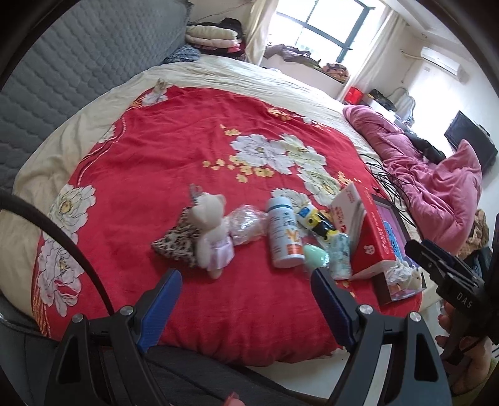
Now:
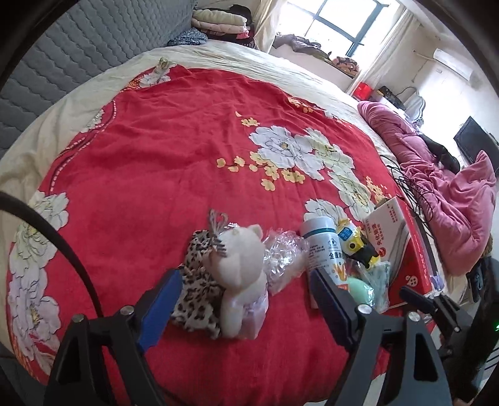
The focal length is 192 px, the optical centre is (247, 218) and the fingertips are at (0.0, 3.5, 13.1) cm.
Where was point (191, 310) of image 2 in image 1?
[178, 246]
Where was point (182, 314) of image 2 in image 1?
[172, 249]
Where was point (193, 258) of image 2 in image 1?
[183, 221]
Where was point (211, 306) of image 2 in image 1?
[190, 241]
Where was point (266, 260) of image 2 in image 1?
[230, 221]
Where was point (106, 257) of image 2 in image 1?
[122, 225]
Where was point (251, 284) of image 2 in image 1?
[215, 228]
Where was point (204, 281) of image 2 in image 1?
[188, 233]
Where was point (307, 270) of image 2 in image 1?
[268, 236]
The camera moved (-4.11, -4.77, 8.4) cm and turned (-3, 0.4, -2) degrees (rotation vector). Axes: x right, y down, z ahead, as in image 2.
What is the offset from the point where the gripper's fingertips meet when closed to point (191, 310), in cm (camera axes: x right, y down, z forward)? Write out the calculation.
Same point in image 1: (178, 246)
Lens distortion: too large to triangulate
Depth: about 12.3 cm
Right of the camera: about -4.0 cm
Down from the camera: about 6.7 cm
Offset = (right, down, depth) - fingertips = (-4.0, 6.7, 12.3) - (0.0, 3.5, 13.1) = (-4.0, 3.2, -0.8) cm
Between the fingers? no
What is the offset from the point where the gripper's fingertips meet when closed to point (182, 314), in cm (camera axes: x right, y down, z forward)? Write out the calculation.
Same point in image 1: (172, 249)
Lens distortion: too large to triangulate
Depth: about 12.2 cm
Right of the camera: about -4.7 cm
Down from the camera: about 7.0 cm
Offset = (right, down, depth) - fingertips = (-4.7, 7.0, 12.2) - (0.0, 3.5, 13.1) = (-4.7, 3.5, -0.9) cm
Between the fingers? no
